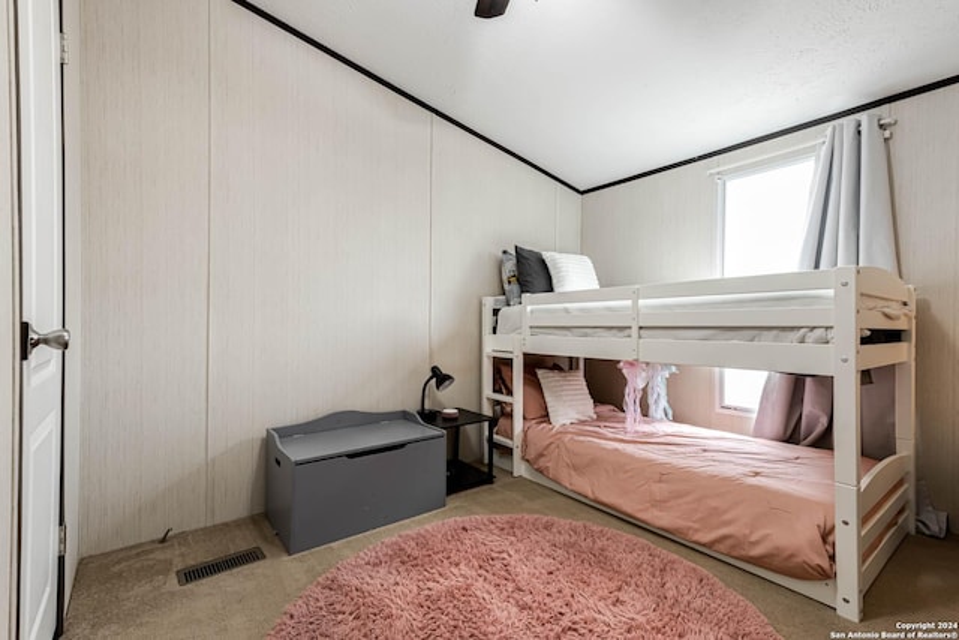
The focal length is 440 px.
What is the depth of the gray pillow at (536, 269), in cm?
309.8
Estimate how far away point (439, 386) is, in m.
2.639
